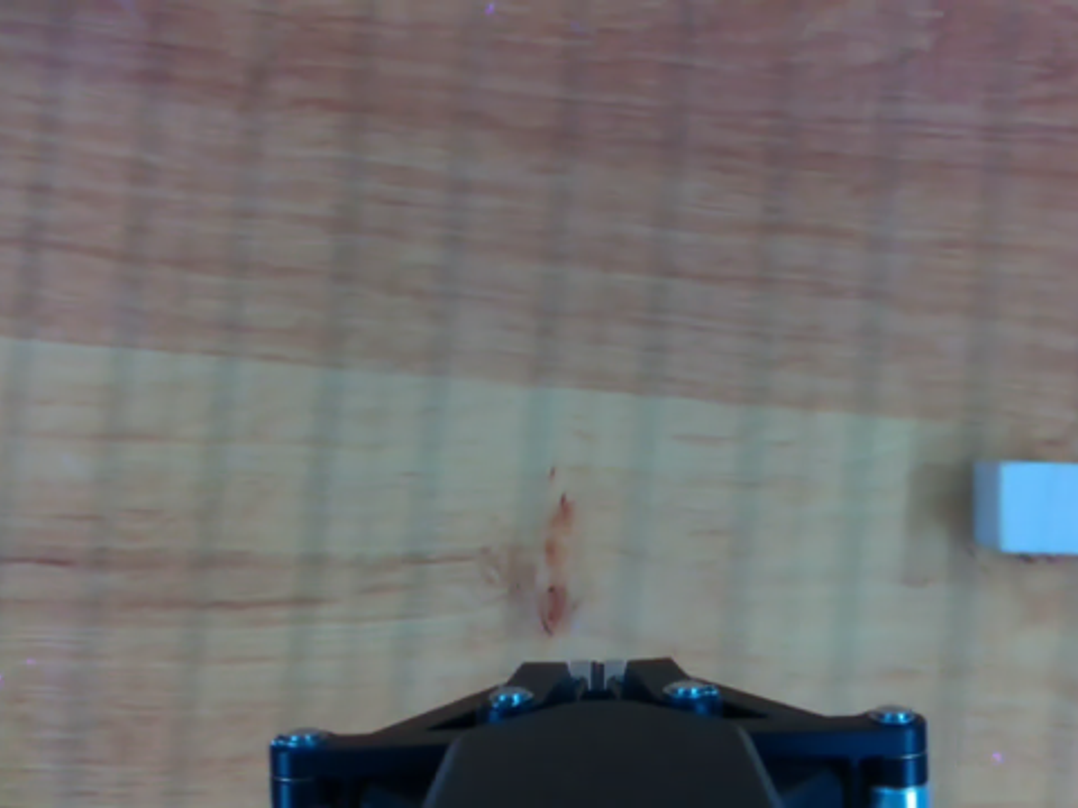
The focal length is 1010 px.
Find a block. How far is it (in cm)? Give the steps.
Pixel: (1034, 508)
Edges: (1035, 463), (1035, 553)
Apparent span = 553 - 463 = 90 px
Real span ≈ 3.0 cm
Depth = focal length × real span / apparent span = 1010 × 3.0 / 90 = 33.7 cm
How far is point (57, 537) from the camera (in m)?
0.38
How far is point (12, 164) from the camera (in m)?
0.39
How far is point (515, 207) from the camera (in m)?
0.38
